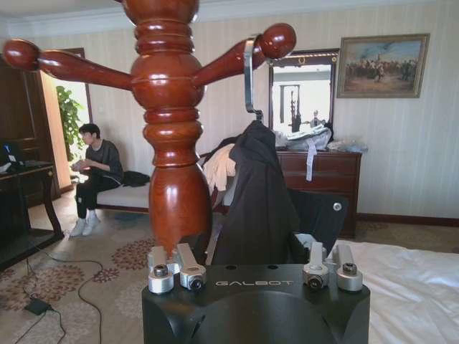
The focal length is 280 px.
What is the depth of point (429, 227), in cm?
312.2
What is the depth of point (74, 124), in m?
4.599
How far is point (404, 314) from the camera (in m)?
0.971
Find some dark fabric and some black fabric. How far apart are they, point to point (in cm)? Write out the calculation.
Dark fabric: at (97, 183), depth ≈ 321.5 cm
Black fabric: at (133, 178), depth ≈ 368.1 cm
Offset in the image plane ≈ 24.7 cm
Depth offset = 368.1 − 321.5 = 46.6 cm
Total distance = √(offset in the image plane² + depth offset²) = √(24.7² + 46.6²) = 52.7 cm
